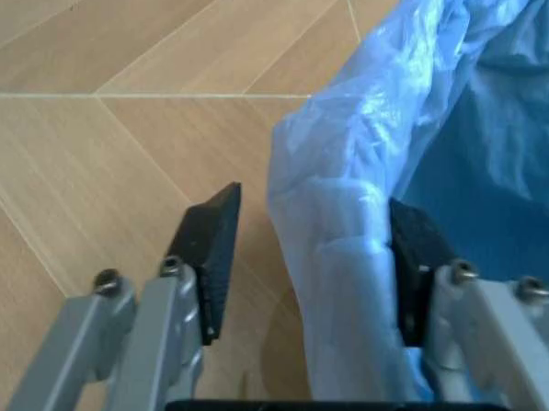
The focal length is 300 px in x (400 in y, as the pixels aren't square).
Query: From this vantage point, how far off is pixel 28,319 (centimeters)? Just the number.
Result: 28.8
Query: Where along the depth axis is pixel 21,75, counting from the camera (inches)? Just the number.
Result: 15.5
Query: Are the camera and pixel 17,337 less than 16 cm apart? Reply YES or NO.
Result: NO.
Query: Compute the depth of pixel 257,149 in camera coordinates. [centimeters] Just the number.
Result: 38.9
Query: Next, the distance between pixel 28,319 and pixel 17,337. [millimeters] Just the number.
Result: 14
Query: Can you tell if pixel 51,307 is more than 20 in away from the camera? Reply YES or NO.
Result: NO.
